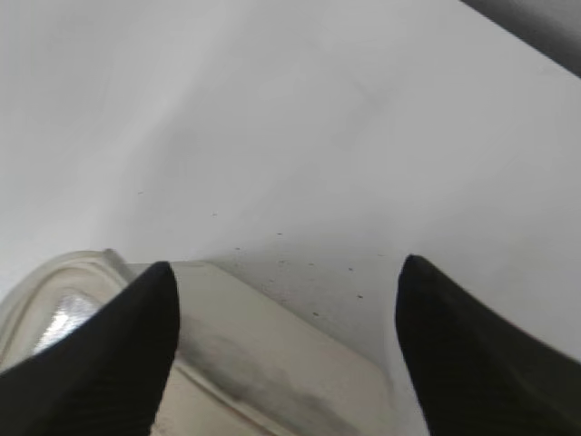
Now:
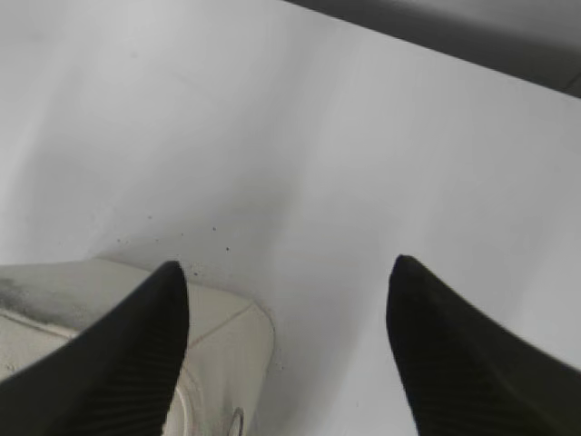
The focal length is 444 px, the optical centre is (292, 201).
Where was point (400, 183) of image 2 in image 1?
[564, 256]
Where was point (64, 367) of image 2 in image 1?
on the gripper
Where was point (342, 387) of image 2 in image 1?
out of view
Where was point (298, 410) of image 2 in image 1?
out of view
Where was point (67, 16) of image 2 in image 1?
out of view
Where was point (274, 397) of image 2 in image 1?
out of view
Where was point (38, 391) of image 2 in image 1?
on the gripper
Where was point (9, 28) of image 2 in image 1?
out of view
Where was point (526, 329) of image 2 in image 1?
out of view
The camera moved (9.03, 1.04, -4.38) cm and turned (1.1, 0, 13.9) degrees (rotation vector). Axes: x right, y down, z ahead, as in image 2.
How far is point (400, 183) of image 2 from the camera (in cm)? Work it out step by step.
In image 1: (564, 256)
Lens distortion: small
Corrected for the turn = (564, 256) rotated by (-1.1, 0, -13.9) degrees = (571, 197)
Disparity in x = 571 − 400 = 171 px
Pixels from centre = 571 − 292 = 279 px
Depth = (focal length × move right − pixels from centre × move ahead) / disparity = (444 × 9.03 − 279 × (-4.38)) / 171 = (4009.32 − (-1222.02)) / 171 = 5231.34 / 171 = 30.6 cm
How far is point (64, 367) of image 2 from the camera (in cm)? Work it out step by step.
In image 1: it moves with the camera, so can't triangulate
Depth by eye ≈ 7.3 cm
